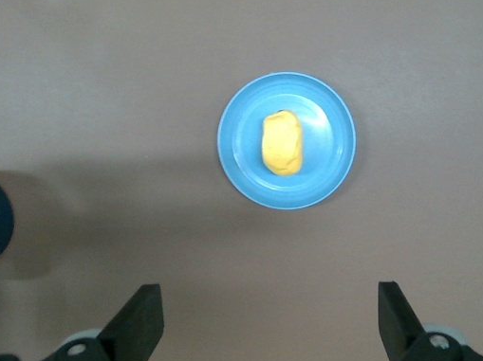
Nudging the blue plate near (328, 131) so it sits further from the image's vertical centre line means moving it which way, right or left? right
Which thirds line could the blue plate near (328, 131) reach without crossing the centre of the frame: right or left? right
